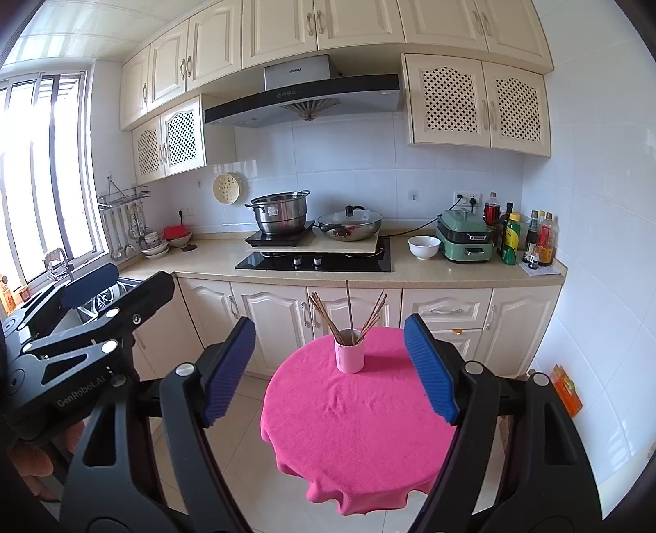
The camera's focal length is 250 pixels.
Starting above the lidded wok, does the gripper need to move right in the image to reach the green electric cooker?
yes
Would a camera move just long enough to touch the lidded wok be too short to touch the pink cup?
no
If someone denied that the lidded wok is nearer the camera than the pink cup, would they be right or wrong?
right
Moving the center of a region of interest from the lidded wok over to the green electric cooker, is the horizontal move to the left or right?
right
